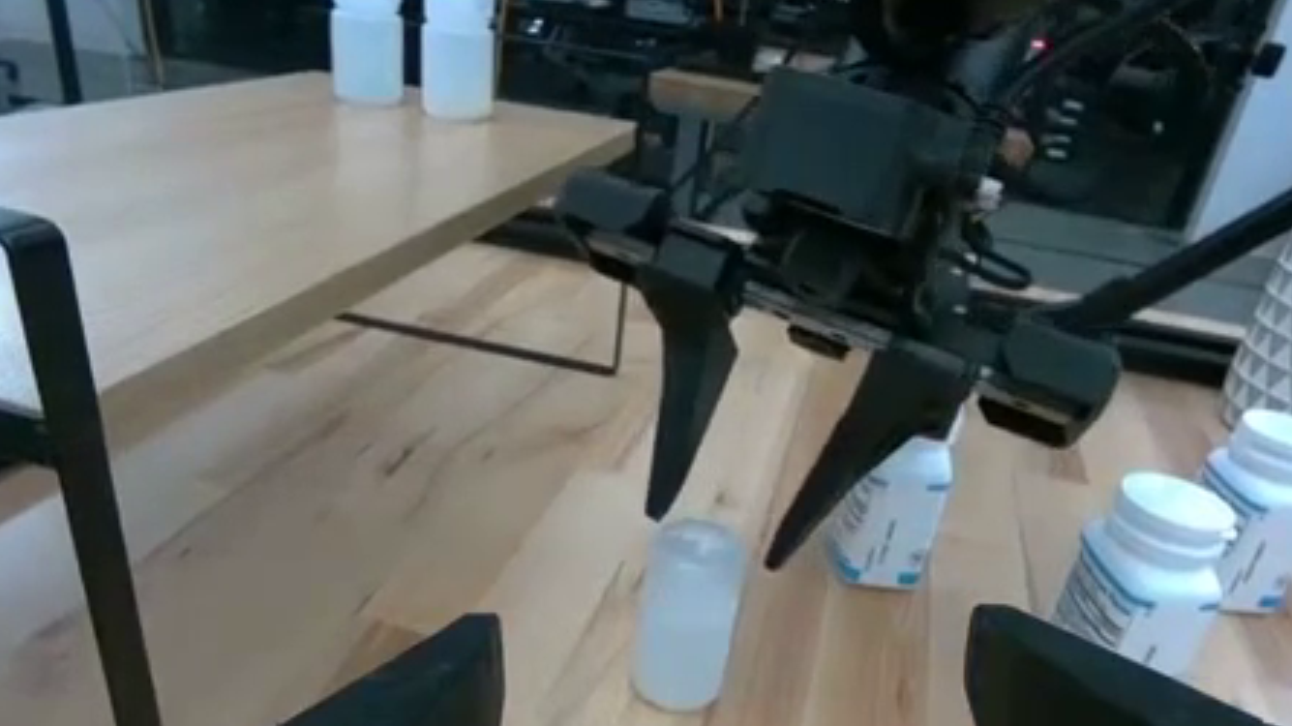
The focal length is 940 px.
The depth of the pale translucent bottle at (698, 550) is 12 inches.
